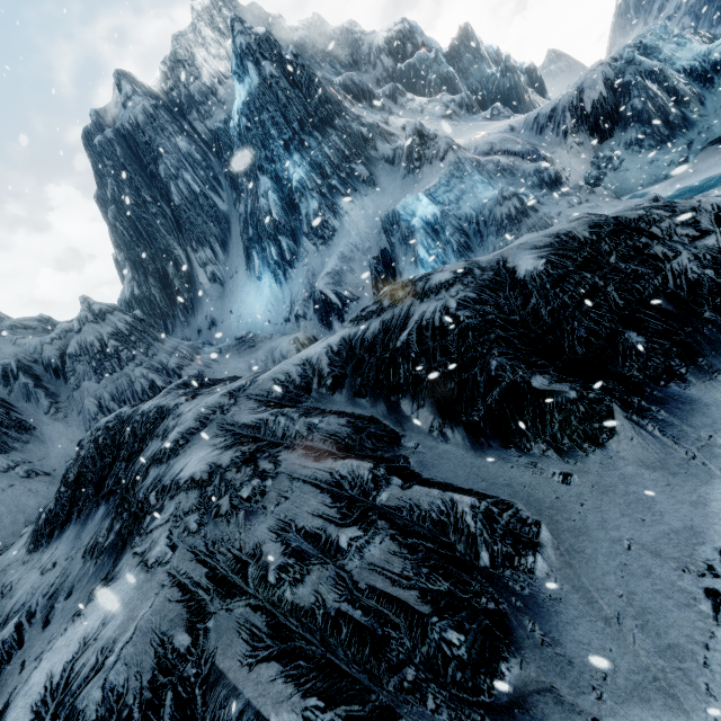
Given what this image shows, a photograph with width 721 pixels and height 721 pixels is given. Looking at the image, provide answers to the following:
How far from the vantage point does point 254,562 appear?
3664 millimetres

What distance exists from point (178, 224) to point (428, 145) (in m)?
21.0

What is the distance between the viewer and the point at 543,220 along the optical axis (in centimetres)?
1188

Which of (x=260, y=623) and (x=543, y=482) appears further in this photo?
(x=543, y=482)

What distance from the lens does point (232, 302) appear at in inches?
1013

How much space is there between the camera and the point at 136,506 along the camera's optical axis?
5691mm

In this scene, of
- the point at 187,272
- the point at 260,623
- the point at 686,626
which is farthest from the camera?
the point at 187,272

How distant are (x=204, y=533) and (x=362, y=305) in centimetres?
1328

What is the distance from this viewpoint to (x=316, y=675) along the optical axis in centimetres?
274

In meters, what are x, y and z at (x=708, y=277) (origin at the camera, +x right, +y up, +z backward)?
(4.19, 1.00, -4.35)

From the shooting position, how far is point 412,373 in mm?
5301

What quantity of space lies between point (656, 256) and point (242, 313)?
22783 millimetres

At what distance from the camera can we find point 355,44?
3469 cm

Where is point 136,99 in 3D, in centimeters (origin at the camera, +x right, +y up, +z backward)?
(-1830, 2134, -2950)

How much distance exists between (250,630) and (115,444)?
7270 millimetres

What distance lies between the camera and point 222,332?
82.4 feet

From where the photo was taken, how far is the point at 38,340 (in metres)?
17.4

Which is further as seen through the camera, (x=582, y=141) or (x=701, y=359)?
(x=582, y=141)

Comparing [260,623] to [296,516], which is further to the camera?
[296,516]

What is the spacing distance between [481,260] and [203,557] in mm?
5788

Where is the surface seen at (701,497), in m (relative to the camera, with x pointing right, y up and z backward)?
(2.89, -1.16, -3.05)

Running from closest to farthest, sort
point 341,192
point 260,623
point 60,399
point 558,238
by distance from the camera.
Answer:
point 260,623 < point 558,238 < point 60,399 < point 341,192

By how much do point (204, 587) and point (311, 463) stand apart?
168 centimetres
